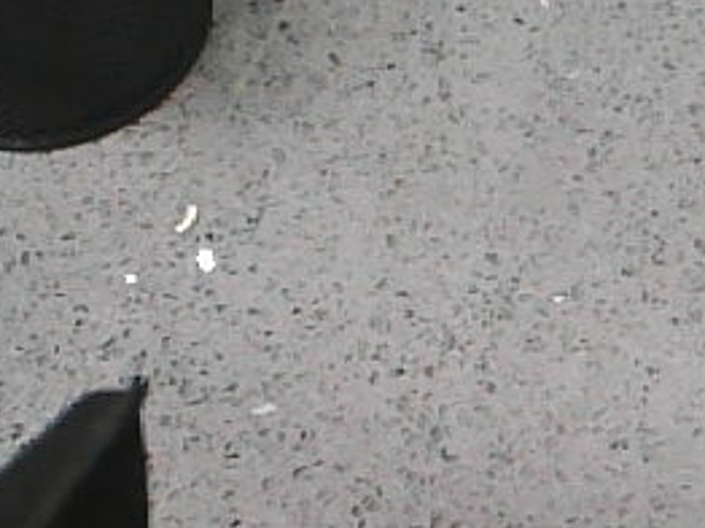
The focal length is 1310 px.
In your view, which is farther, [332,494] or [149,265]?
[149,265]

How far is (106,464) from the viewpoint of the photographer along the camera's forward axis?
103mm

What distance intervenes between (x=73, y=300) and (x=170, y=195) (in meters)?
0.03

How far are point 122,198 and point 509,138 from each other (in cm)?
9.6

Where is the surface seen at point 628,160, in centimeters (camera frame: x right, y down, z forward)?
(6.8, -2.5, 32.1)

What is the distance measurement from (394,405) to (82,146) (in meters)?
0.10

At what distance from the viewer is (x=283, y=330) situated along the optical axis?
309 mm

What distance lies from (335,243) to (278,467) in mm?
54

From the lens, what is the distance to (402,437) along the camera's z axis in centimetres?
29.6

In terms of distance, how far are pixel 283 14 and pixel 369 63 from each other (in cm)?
2.8

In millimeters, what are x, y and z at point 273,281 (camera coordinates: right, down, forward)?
(-18, 4, 314)

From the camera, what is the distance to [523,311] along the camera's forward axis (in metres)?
0.31

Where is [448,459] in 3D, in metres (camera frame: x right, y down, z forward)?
(0.021, 0.042, 0.293)

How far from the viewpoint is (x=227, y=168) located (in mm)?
329

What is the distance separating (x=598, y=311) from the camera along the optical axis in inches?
11.99

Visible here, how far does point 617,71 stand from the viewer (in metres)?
0.33

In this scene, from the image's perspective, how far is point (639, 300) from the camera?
30.5 cm

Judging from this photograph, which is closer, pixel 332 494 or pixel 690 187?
pixel 332 494

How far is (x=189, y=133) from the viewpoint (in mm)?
334

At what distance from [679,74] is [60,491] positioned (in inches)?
10.38
